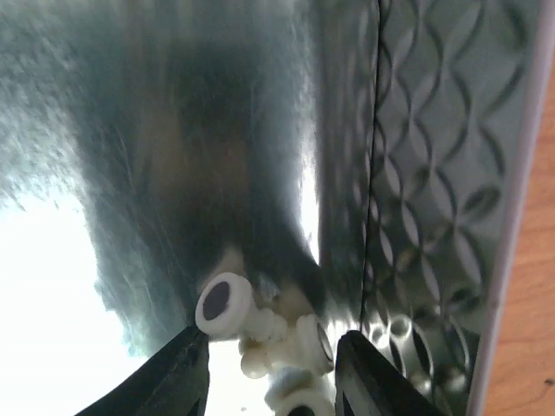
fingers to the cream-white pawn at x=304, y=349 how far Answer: roughly 0.9 centimeters
